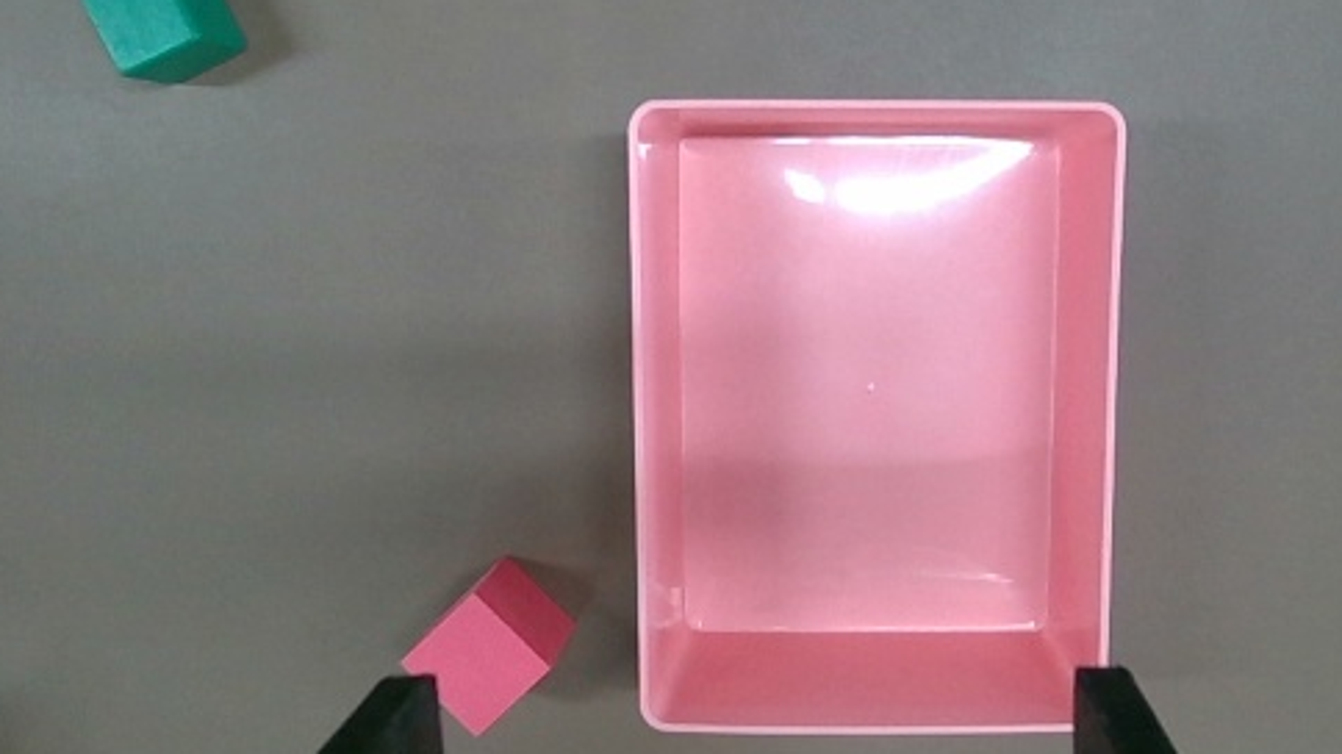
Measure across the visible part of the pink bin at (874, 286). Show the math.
True span ~ 24.4 cm
Edges: (636, 417), (1113, 417)
Apparent span = 1113 - 636 = 477 px
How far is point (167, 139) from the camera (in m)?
0.61
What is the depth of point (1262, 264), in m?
0.62
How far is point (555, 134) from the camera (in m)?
0.61
